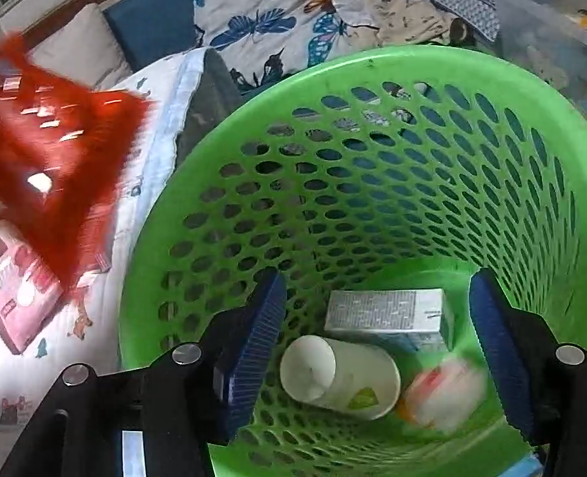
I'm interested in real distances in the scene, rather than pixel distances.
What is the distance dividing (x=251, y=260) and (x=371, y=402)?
0.490 ft

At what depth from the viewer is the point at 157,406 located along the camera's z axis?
0.069 metres

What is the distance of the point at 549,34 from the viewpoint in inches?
16.78

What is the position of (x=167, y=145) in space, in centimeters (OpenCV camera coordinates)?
(-12.1, -8.2, 35.6)

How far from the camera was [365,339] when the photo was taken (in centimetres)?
34.6

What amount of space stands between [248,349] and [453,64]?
0.205 m

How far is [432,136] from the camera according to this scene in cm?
26.6

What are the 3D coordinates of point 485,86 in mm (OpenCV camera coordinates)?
(108, -86, 196)

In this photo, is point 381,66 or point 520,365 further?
point 381,66

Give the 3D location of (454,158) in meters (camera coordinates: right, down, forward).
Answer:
(0.117, -0.057, 0.269)

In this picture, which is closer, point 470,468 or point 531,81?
point 470,468

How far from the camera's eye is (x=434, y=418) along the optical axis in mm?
310

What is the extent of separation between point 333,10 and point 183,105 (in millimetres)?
715

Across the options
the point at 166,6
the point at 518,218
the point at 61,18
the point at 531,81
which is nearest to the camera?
the point at 531,81

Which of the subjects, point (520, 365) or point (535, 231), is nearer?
point (520, 365)

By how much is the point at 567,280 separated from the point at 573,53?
44.2cm

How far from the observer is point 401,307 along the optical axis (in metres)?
0.334

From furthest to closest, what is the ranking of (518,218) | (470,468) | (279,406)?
(279,406) > (518,218) > (470,468)

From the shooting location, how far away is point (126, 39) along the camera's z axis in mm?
1114

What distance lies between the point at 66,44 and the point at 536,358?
1356 millimetres

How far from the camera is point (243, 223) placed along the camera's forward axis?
12.08 inches

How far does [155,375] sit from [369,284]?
13.94 inches

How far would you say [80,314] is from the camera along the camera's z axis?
263 millimetres
